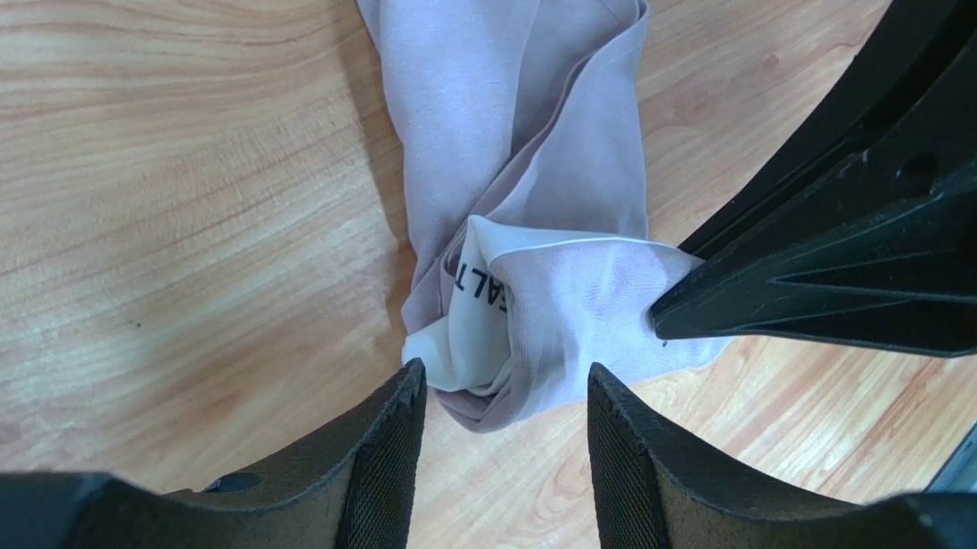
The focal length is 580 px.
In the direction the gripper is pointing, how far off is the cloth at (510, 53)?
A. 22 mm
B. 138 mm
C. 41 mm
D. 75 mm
D.

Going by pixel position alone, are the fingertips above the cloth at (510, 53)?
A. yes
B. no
B.

